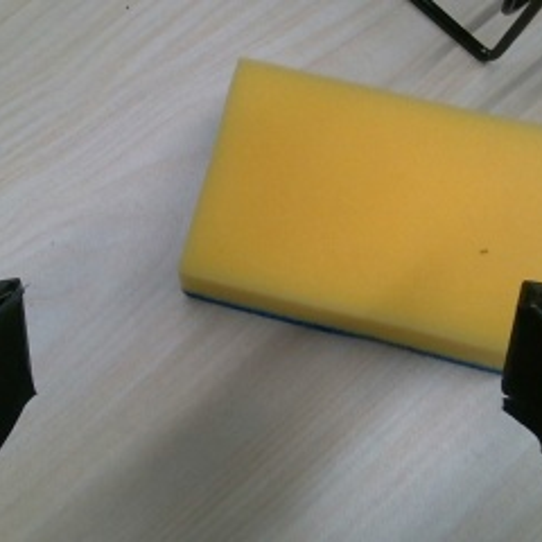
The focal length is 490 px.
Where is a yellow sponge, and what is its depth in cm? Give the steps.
Position in the image: (391, 204)
Endpoints: (373, 338), (428, 103)
Apparent size = sqrt((428 - 373)^2 + (338 - 103)^2) = 241 px
True size ≈ 7.1 cm
Depth = focal length * true size / apparent size = 490 * 7.1 / 241 = 14.4 cm
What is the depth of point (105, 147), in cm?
17.7
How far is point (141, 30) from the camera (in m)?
0.190
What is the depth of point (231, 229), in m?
0.135
